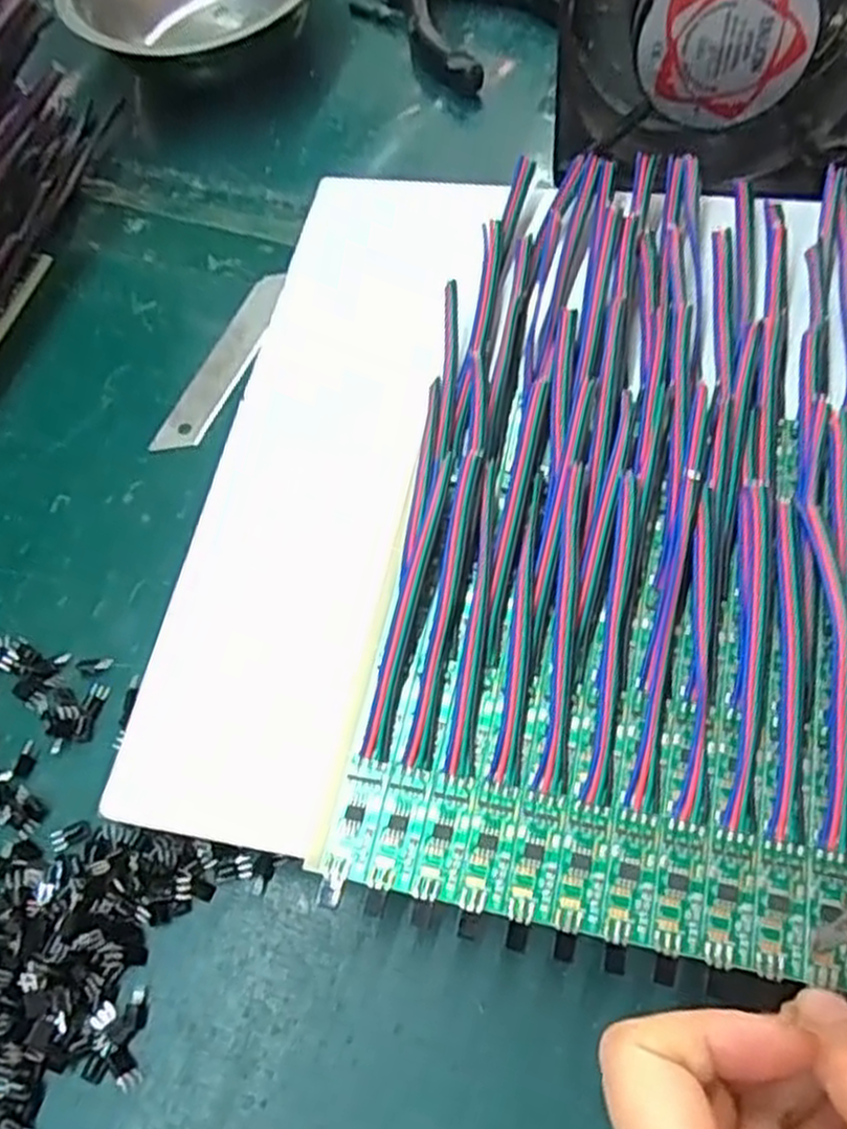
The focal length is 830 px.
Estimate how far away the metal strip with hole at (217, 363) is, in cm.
33.7
